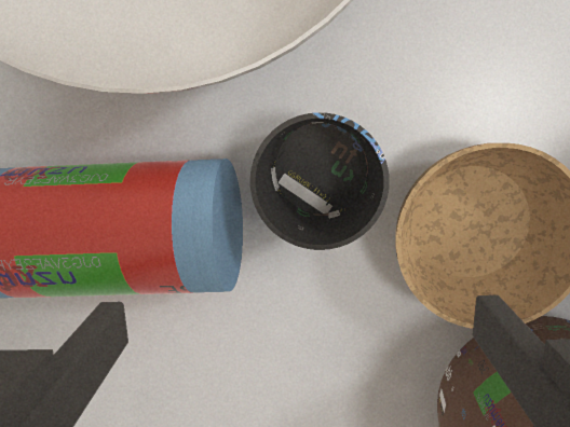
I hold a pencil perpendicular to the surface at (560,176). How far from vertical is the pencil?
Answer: 80°.
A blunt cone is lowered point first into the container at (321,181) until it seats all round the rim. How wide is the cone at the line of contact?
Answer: 1.9 inches.
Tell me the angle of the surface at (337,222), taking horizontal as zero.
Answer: 86°.
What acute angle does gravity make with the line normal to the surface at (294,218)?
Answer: 86°.
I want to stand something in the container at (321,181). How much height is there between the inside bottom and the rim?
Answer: 1.7 inches.
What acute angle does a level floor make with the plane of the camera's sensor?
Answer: 14°.
